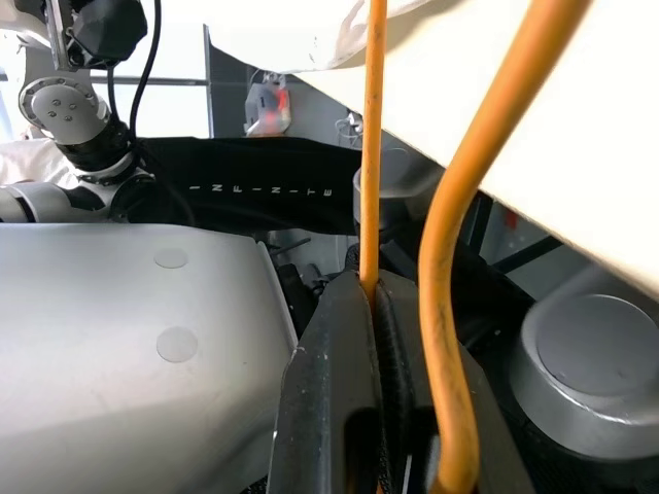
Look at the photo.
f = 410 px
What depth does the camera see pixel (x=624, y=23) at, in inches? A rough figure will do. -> 4
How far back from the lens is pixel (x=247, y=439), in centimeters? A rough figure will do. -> 20
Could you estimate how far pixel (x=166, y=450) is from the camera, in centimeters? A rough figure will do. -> 17
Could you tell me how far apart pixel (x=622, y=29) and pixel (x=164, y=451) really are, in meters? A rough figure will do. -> 0.22
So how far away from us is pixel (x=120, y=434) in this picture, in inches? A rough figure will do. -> 7
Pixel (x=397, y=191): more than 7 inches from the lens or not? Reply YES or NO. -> YES
